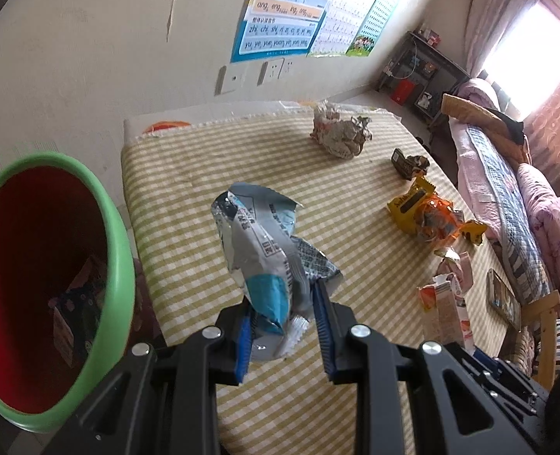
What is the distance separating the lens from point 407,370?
61 millimetres

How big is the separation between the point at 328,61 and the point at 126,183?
1.054 metres

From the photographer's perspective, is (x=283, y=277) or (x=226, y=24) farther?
(x=226, y=24)

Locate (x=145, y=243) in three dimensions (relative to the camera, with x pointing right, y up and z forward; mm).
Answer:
(-110, -13, 174)

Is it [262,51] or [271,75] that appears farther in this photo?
[271,75]

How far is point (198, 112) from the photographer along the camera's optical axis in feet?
0.912

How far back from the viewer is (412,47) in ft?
5.034

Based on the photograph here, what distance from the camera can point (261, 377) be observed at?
0.150 m

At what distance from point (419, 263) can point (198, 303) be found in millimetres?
250

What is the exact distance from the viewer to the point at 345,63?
3.432ft

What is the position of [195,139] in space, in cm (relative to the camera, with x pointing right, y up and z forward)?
(-9.7, 9.9, 24.8)

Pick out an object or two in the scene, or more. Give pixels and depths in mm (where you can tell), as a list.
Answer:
- bed [522,200]
- green-rimmed red bin [118,255]: 140 mm

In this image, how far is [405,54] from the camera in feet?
5.274

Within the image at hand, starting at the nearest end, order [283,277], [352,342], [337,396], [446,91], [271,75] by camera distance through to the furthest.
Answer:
1. [352,342]
2. [283,277]
3. [337,396]
4. [271,75]
5. [446,91]

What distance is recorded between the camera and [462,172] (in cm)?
64.2

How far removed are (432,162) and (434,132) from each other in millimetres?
1882

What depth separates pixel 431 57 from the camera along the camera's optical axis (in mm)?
1520

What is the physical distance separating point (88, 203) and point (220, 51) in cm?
48.2
